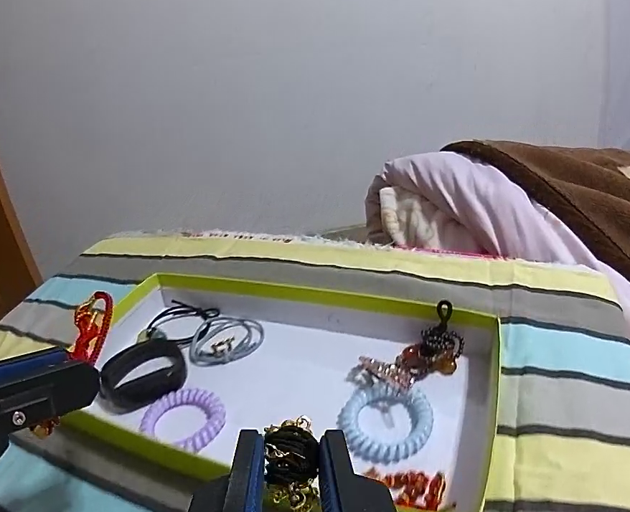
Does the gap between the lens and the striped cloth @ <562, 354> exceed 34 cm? No
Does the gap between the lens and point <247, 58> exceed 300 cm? No
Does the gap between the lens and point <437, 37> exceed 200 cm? No
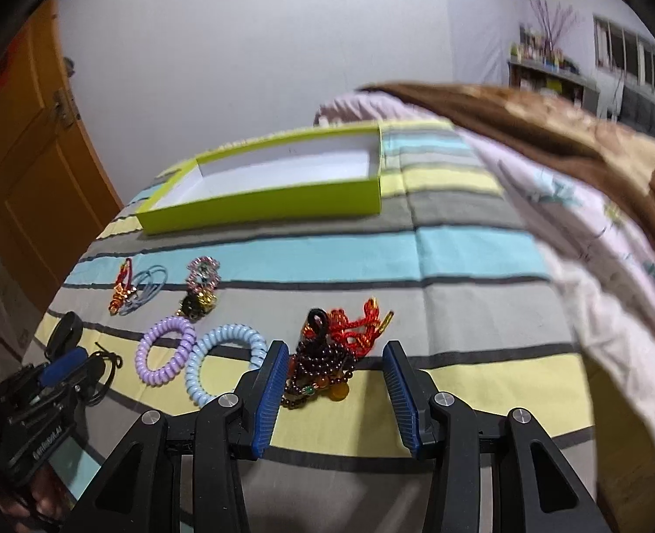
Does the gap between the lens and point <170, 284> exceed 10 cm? Yes
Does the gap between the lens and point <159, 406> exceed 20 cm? No
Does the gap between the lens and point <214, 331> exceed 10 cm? Yes
